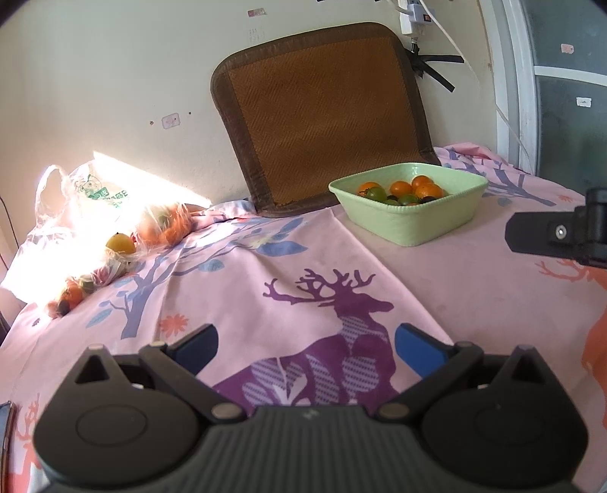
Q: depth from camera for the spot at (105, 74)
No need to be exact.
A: 0.34 m.
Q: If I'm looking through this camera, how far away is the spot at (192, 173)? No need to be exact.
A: Around 0.48 m.
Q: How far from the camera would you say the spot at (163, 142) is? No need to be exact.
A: Depth: 0.44 m.
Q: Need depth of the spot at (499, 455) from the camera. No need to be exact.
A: About 0.04 m from the camera.
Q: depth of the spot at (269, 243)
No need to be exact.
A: Estimated at 0.36 m.
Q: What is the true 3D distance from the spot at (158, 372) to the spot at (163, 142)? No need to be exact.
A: I'd say 0.50 m.
